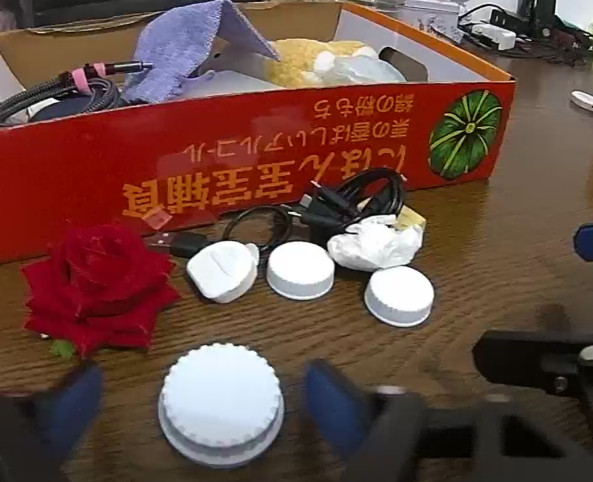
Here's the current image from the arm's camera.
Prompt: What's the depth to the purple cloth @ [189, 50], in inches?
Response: 11.4 inches.

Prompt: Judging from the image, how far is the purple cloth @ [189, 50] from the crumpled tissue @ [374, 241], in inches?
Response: 6.9 inches.

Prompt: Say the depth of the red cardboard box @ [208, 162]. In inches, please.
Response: 8.7 inches.

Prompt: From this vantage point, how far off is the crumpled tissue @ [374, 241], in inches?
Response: 8.3 inches.

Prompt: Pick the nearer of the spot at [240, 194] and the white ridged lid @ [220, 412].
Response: The white ridged lid @ [220, 412].

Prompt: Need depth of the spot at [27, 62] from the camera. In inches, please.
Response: 13.7 inches.

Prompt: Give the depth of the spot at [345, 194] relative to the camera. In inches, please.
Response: 10.0 inches.

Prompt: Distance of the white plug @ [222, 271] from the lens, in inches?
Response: 8.0 inches.

